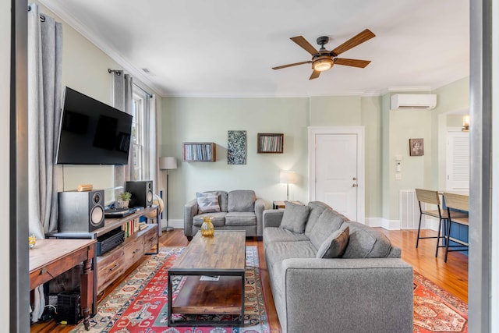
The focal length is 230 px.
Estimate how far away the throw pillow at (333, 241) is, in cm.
173.4
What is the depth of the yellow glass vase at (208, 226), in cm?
291.2
